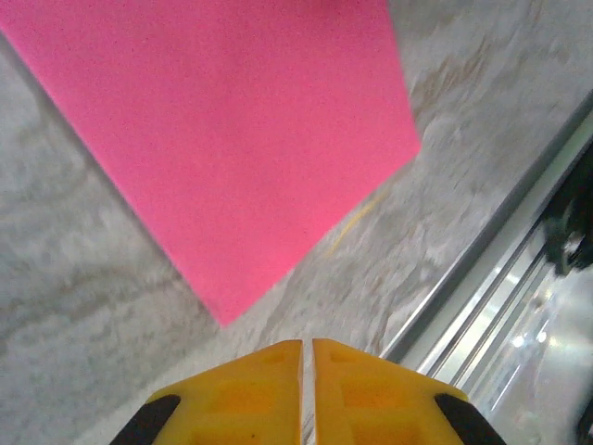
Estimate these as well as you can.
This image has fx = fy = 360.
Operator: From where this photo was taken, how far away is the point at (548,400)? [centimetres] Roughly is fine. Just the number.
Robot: 36
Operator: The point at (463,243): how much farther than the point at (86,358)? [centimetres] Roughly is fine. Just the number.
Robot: 10
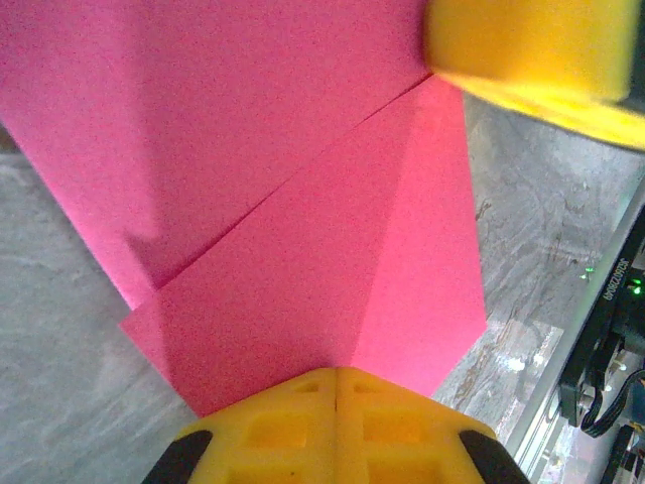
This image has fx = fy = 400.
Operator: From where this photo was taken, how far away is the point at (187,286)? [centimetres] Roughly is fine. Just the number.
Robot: 6
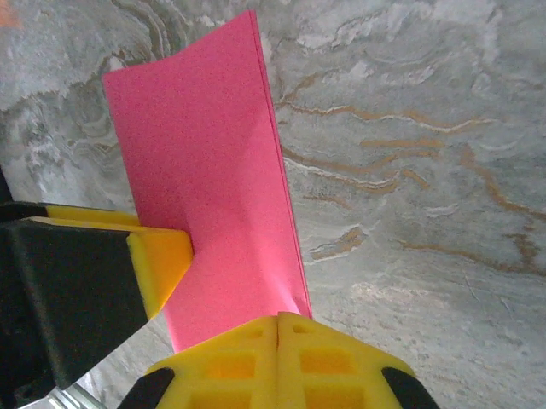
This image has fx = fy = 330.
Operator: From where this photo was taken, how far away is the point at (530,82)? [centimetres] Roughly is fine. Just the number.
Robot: 7
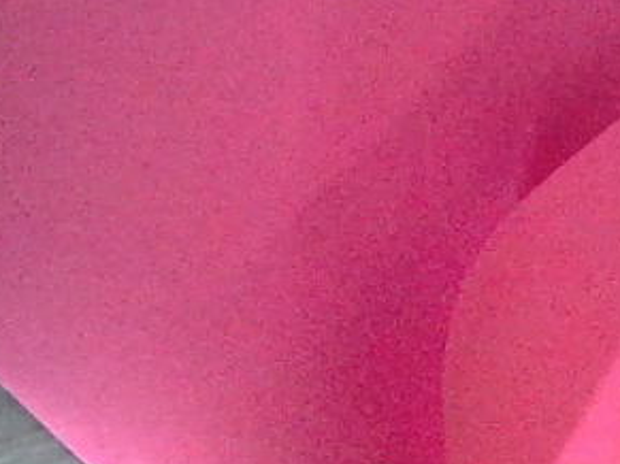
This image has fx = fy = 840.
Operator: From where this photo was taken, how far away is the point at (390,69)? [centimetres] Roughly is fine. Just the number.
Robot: 9
